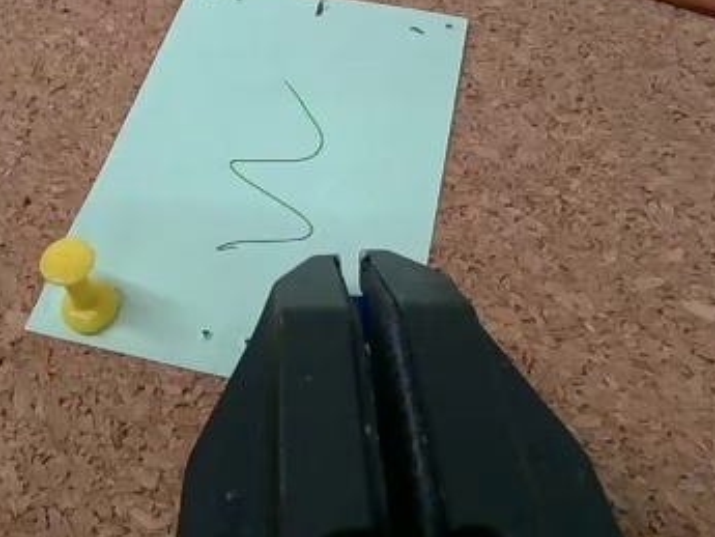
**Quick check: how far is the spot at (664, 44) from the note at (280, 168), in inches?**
2.8 inches.

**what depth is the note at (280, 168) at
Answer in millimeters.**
122 millimeters.

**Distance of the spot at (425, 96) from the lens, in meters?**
0.133 meters.

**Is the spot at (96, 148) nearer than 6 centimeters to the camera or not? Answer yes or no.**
No.

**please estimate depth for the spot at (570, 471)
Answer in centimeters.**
6.9 centimeters.

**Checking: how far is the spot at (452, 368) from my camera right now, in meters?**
0.075 meters.

